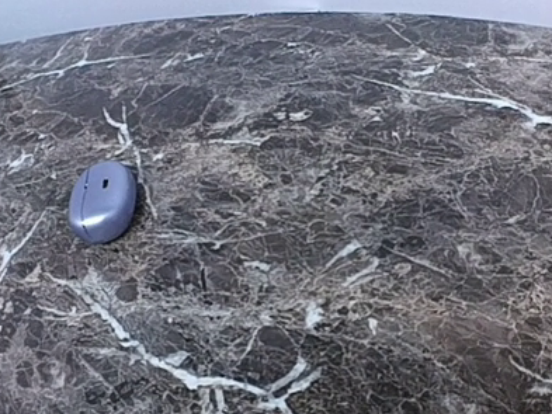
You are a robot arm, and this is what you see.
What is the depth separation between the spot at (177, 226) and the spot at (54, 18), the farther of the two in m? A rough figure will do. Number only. 0.33
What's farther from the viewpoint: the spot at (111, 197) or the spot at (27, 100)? spot at (27, 100)
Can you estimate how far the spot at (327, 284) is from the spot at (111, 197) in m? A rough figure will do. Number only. 0.15
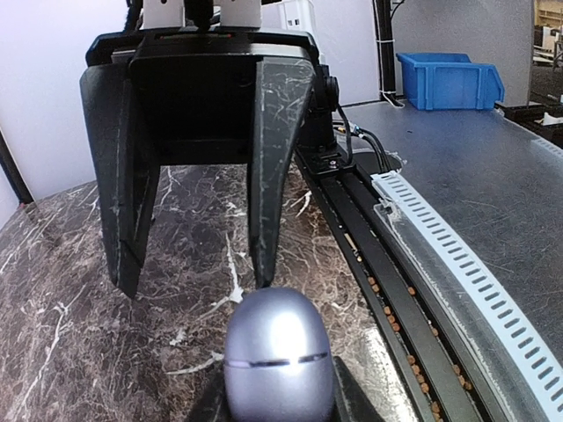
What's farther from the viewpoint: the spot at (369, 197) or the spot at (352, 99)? spot at (352, 99)
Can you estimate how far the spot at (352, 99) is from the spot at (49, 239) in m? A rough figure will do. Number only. 0.72
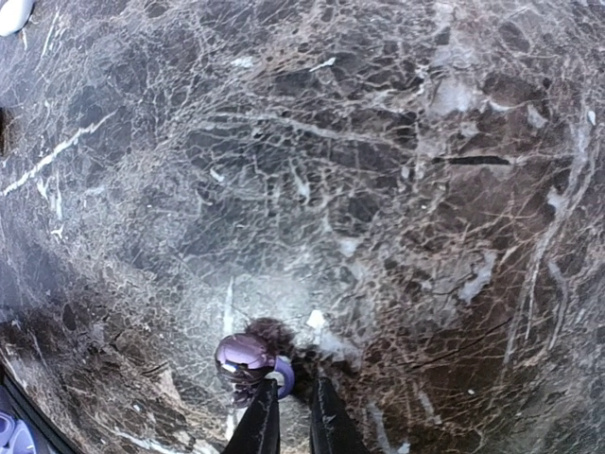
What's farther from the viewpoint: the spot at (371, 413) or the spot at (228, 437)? spot at (228, 437)
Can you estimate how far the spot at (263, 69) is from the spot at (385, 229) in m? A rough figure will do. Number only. 0.06
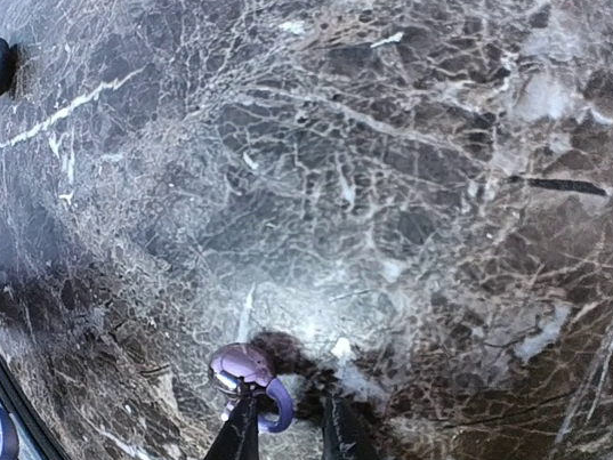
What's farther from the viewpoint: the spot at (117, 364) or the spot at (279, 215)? spot at (117, 364)
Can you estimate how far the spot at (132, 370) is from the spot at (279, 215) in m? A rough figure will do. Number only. 0.10
